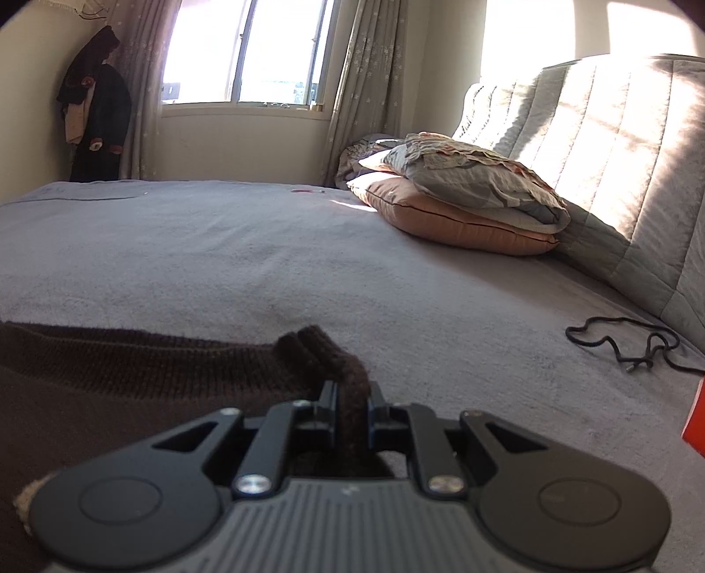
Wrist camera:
> Which is closer to the camera if you compare the surface at (233,247) and the surface at (299,113)? Answer in JSON.
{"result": "surface at (233,247)"}
> Which is more close to camera, the surface at (328,515) or the surface at (331,79)? Answer in JSON.
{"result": "surface at (328,515)"}
> Depth estimate for the surface at (342,345), please. Report lengths in millimetres. Answer in JSON.
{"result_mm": 261}
> Is it the surface at (592,200) or the surface at (183,160) that's farther from the camera? Answer in JSON.
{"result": "surface at (183,160)"}
> Estimate the real-world distance between the surface at (592,200) and the surface at (342,345). Report lengths in millimetres. Answer in JSON.
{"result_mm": 698}
